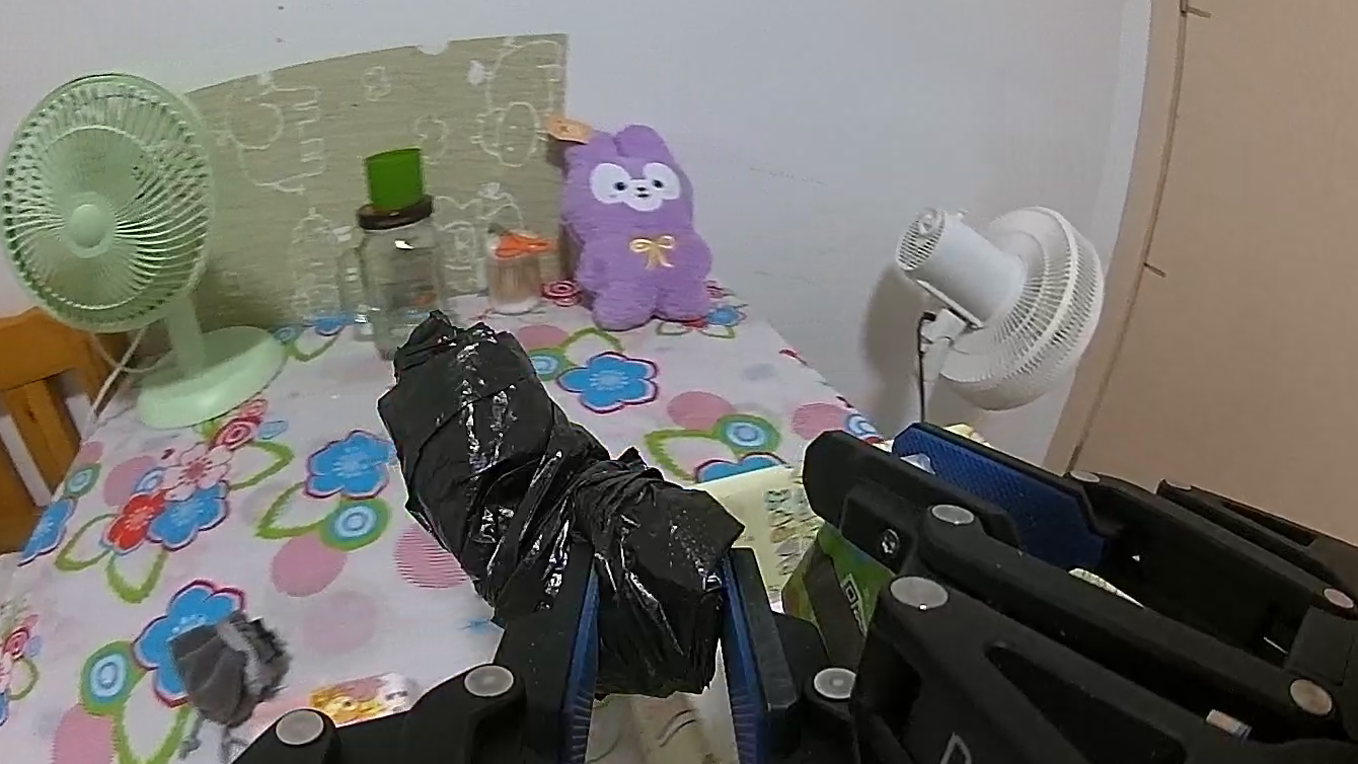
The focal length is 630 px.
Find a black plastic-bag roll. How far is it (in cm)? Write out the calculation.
Pixel: (510, 482)
Edge pixels: (486, 599), (605, 452)
Size in pixels = √((605 − 486)² + (599 − 452)²) = 189 px
True size ≈ 4.2 cm
Depth = focal length × true size / size in pixels = 630 × 4.2 / 189 = 14.0 cm
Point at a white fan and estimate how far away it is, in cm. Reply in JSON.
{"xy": [1016, 286], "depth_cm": 68.2}
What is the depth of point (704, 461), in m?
0.427
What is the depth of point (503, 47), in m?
0.552
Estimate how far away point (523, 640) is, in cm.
8.9
